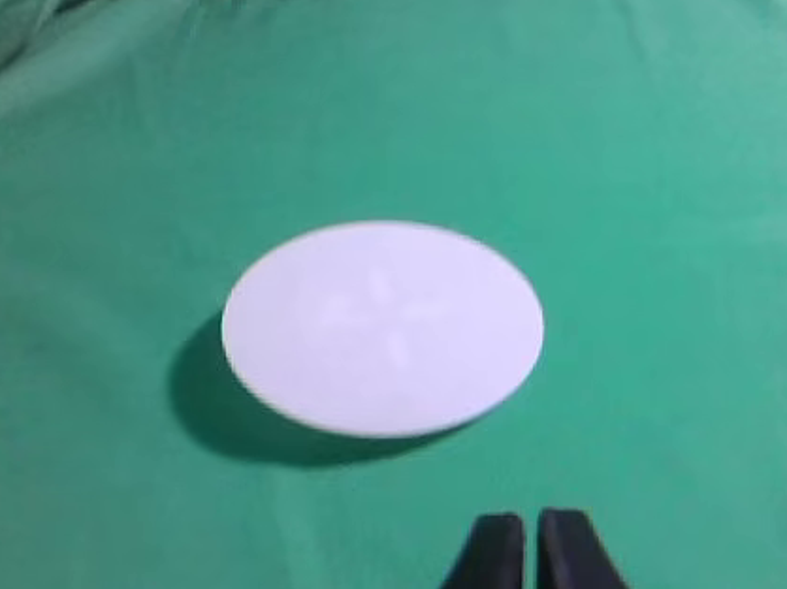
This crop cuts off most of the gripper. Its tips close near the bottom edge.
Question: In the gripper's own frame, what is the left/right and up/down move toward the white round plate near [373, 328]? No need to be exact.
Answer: The gripper should go 57mm to the left and 46mm down.

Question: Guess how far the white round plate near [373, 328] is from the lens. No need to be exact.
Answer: That's 342mm.

